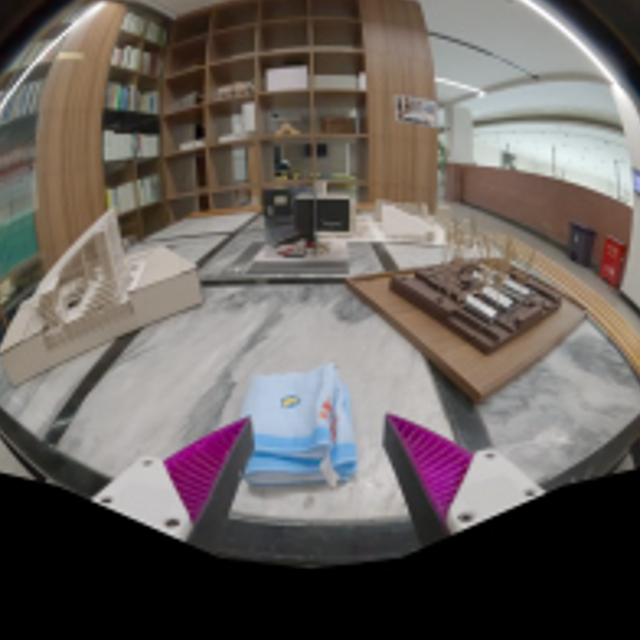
<question>Could you check which is nearer to the camera, the spot at <161, 194> or the spot at <194, 200>?</question>
<answer>The spot at <161, 194>, it seems.</answer>
<question>distance from camera to the spot at <501, 174>? Measure in m. Roughly is fine.</question>
<answer>It's about 4.6 m away.</answer>
<question>Which is nearer in depth, the spot at <279, 429> or the spot at <337, 298>?</question>
<answer>The spot at <279, 429> sits closer.</answer>
<question>What's the camera's distance to the spot at <367, 197>? Measure in m. Roughly is fine.</question>
<answer>Around 2.7 m.</answer>
<question>camera to the spot at <344, 96> distance pls
Measure in m. Roughly is fine.</question>
<answer>Around 2.3 m.</answer>
<question>How far apart, point to point, are the spot at <344, 96> and the spot at <337, 298>? Measure in m. Roughly is fine.</question>
<answer>That's roughly 2.9 m.</answer>
